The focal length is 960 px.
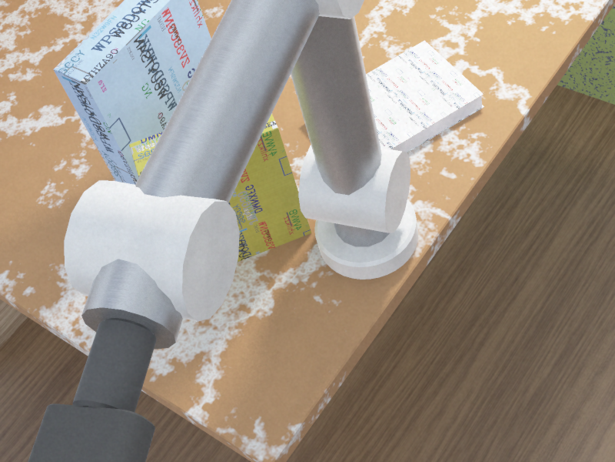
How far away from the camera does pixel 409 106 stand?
1.286 metres

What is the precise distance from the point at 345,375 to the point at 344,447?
0.656m

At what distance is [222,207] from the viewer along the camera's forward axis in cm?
74.6

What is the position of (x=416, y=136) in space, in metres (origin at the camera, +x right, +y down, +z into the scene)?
(0.143, -0.124, 1.262)

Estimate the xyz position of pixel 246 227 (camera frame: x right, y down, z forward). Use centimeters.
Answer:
(-7.5, -0.4, 117.5)

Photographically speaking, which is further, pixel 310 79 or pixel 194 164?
pixel 310 79

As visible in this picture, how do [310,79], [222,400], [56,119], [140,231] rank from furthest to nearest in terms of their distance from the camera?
[56,119]
[222,400]
[310,79]
[140,231]

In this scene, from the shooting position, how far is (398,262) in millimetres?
1156

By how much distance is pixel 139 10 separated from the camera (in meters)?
1.109

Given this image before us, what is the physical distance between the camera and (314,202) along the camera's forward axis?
1093mm

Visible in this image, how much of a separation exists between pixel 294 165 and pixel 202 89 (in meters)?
0.528

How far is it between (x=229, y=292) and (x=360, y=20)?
0.495 metres

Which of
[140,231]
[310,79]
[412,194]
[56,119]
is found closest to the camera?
[140,231]

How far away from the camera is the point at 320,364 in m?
1.112

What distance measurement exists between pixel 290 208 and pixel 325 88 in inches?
10.48

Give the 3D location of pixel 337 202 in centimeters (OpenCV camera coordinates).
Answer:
(3.4, -3.2, 108.0)

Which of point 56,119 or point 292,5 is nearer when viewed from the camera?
point 292,5

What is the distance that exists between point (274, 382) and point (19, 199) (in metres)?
0.496

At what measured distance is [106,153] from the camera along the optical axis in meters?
1.180

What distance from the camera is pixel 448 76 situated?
4.278ft

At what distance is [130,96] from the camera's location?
1119mm

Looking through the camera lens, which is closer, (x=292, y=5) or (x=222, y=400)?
(x=292, y=5)

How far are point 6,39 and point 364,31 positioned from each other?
1.956ft
